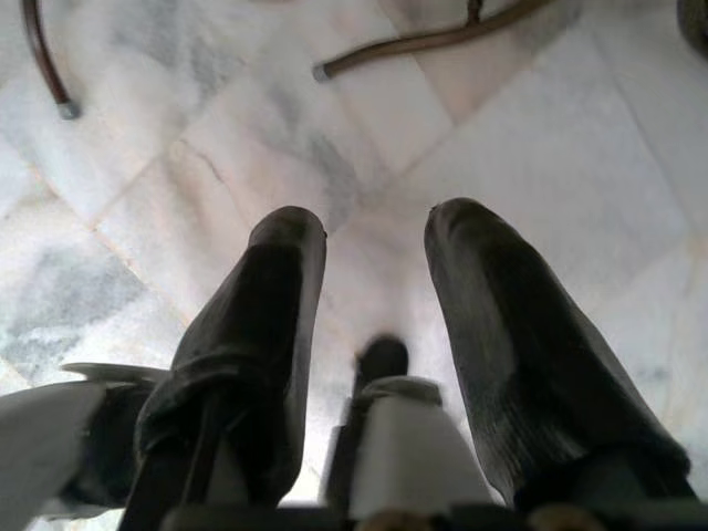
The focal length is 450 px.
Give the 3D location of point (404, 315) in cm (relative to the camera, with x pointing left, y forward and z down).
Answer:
(-8.3, 65.3, 8.4)

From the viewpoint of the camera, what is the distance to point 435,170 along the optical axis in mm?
660

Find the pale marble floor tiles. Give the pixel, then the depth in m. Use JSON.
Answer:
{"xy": [221, 144], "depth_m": 0.685}

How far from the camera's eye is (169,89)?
0.697 meters

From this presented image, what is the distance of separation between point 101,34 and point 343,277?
1.792ft

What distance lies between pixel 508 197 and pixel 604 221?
0.145 metres

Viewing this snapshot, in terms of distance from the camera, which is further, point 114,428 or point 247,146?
point 247,146

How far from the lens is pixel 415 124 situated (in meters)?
0.664

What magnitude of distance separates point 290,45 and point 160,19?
21.4cm

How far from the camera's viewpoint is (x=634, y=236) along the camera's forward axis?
644mm

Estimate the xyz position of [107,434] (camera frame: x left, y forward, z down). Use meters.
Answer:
(0.151, 0.280, 0.111)

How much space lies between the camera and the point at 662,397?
0.636m

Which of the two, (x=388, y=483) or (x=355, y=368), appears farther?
(x=355, y=368)

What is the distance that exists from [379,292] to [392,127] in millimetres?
247

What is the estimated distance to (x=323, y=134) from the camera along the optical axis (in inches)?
26.47

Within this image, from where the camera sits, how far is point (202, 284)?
2.226ft

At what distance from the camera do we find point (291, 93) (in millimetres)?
679

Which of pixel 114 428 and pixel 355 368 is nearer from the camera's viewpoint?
pixel 114 428
